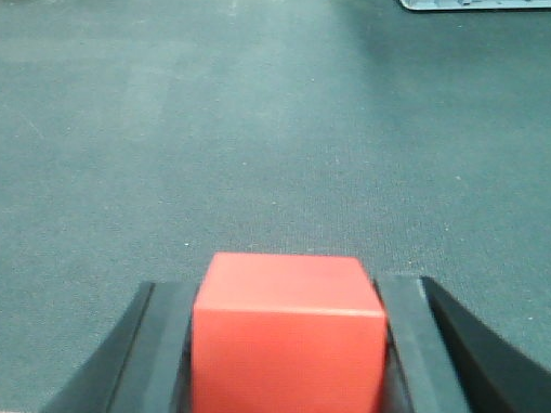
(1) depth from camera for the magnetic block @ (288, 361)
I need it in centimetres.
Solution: Its depth is about 9.3 centimetres.
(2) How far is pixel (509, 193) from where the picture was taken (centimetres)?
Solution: It's 48.2 centimetres away.
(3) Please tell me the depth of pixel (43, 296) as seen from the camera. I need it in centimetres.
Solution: Depth: 39.7 centimetres.
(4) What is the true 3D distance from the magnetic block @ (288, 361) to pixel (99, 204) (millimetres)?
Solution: They're about 410 millimetres apart.
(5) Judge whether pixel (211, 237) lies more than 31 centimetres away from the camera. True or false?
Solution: true
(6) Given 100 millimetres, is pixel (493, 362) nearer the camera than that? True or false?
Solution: true
